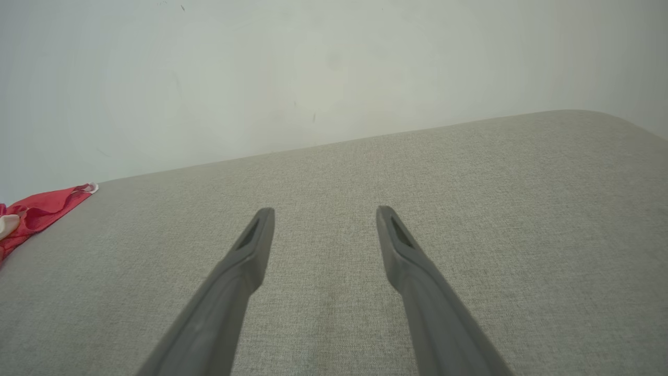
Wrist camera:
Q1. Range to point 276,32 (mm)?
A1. 471 millimetres.

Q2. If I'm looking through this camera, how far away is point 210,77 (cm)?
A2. 52.9 centimetres.

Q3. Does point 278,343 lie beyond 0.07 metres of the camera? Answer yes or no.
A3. Yes.

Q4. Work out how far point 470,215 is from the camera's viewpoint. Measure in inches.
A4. 8.8 inches.

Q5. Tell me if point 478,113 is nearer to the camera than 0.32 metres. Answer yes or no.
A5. No.

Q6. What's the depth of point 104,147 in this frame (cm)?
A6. 65.1 centimetres.

